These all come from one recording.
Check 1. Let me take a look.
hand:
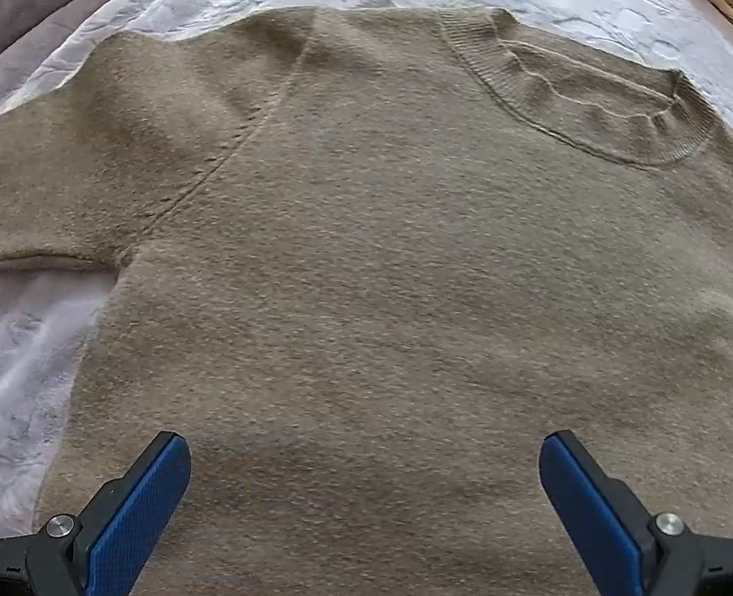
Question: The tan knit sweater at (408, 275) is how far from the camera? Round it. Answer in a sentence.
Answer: The camera sees the tan knit sweater at (408, 275) at a depth of 18 cm.

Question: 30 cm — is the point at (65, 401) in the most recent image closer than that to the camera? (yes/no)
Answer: Yes

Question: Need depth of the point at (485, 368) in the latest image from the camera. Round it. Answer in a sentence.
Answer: The scene depth at the point at (485, 368) in the latest image is 16 cm.

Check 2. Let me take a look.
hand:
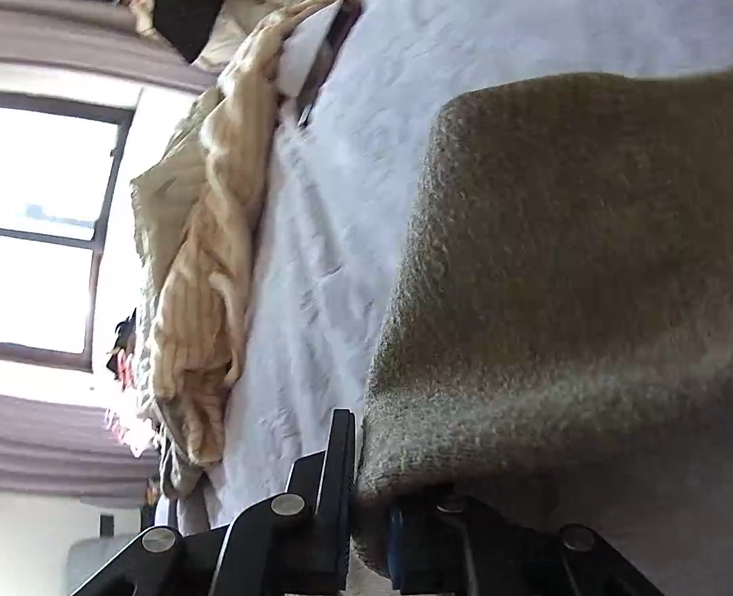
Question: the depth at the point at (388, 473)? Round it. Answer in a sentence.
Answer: In camera coordinates, the point at (388, 473) has a depth of 8 cm.

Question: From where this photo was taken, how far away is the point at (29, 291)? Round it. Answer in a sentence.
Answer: The camera is separated from the point at (29, 291) by 157 cm.

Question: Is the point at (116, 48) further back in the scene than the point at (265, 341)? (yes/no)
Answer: Yes

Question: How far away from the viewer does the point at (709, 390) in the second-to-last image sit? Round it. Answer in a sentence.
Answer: The distance between the lens and the point at (709, 390) in the second-to-last image is 15 cm.

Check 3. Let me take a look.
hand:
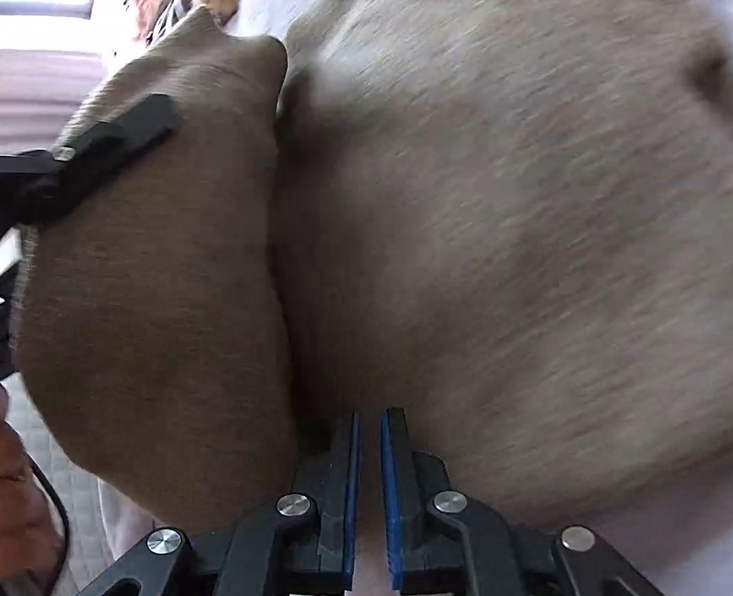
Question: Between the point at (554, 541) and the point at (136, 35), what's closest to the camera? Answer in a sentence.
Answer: Of the point at (136, 35) and the point at (554, 541), the one nearer the lens is the point at (554, 541).

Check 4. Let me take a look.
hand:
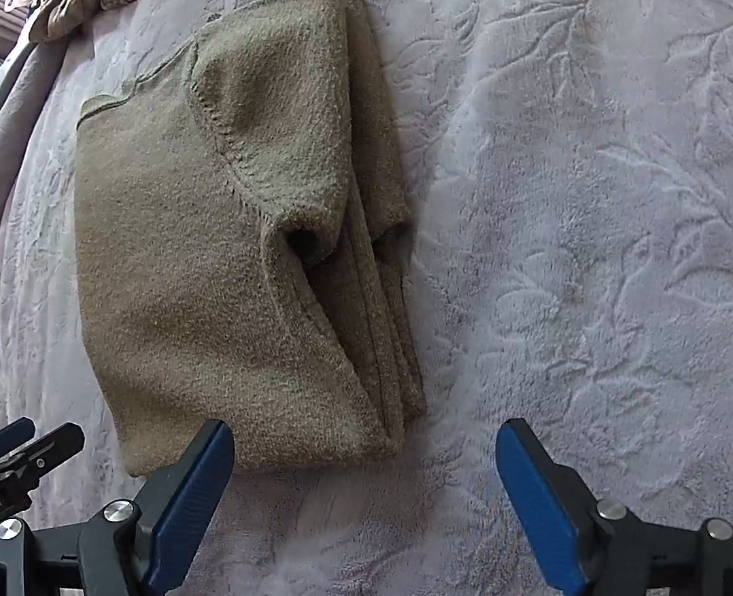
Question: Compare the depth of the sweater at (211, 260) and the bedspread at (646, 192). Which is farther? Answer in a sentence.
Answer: Comparing how far the sweater at (211, 260) and the bedspread at (646, 192) are from the camera, the farther is the sweater.

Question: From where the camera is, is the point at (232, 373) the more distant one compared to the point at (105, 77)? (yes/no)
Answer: No

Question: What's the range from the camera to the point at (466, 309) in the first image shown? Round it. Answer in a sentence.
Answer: The point at (466, 309) in the first image shown is at a depth of 17 cm.

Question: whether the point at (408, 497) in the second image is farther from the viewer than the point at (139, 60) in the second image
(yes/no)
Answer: No

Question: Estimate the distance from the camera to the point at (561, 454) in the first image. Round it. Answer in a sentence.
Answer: The point at (561, 454) in the first image sits 9 cm from the camera.

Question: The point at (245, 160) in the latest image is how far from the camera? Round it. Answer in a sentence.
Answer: The camera sees the point at (245, 160) in the latest image at a depth of 19 cm.

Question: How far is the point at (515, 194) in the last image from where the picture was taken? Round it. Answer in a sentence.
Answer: In camera coordinates, the point at (515, 194) in the last image has a depth of 16 cm.

